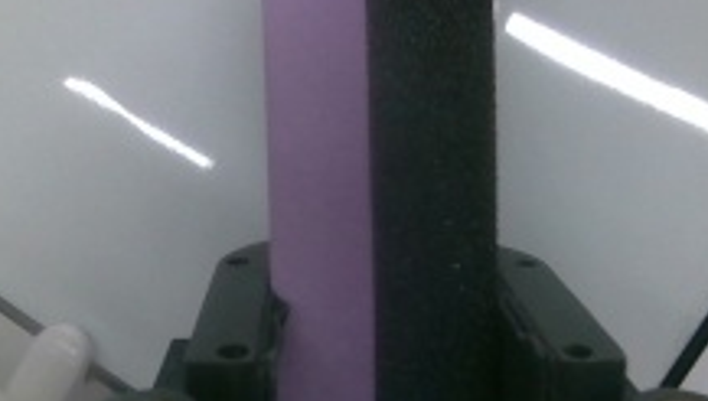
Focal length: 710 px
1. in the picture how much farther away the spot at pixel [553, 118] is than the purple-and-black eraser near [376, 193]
2.3 inches, approximately.
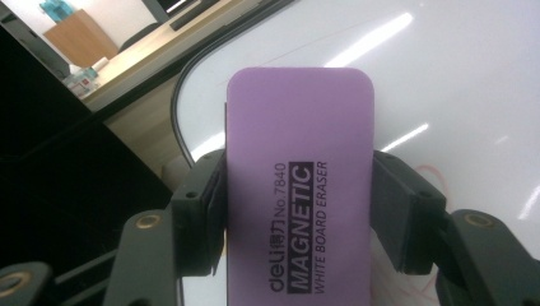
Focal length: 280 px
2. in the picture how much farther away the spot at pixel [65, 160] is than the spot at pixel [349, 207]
35.6 inches, approximately.
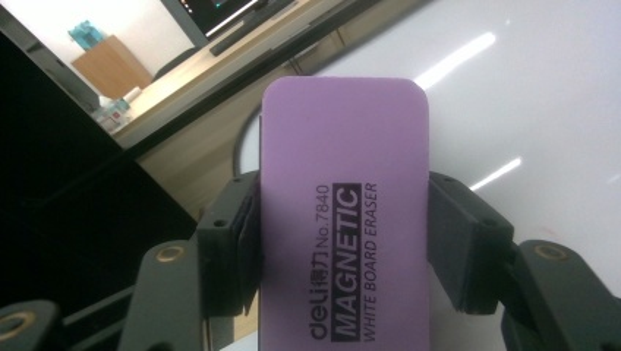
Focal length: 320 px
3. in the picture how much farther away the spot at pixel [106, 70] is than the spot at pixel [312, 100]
139.5 inches, approximately.
